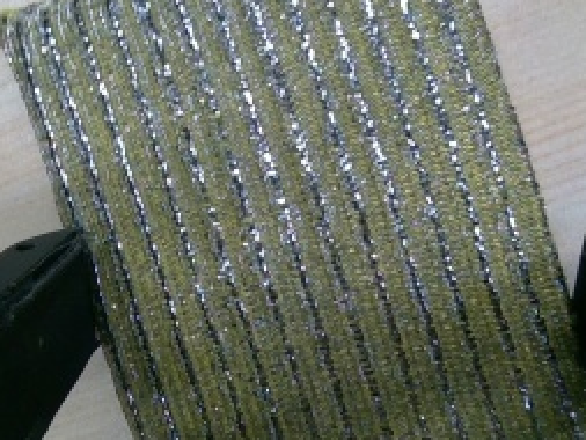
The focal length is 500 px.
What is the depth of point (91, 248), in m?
0.095
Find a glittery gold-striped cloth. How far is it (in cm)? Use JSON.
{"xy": [260, 82], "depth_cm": 9.2}
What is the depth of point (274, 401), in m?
0.093
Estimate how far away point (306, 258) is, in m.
0.092
